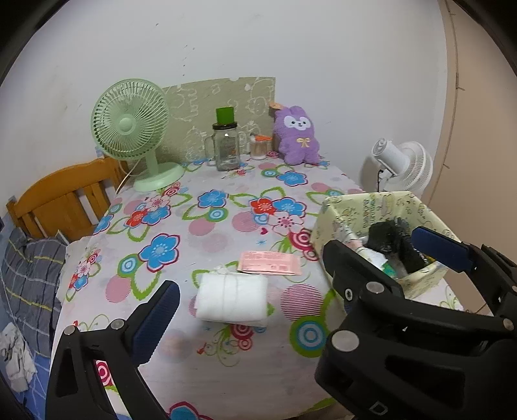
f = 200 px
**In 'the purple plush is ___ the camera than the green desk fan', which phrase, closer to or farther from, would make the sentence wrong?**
Closer to.

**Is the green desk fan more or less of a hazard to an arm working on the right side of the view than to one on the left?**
Less.

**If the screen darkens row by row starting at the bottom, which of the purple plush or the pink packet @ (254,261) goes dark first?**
The pink packet.

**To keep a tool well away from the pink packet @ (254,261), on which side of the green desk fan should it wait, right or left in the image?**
Left.

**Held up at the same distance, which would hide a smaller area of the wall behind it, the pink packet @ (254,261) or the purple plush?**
The pink packet.

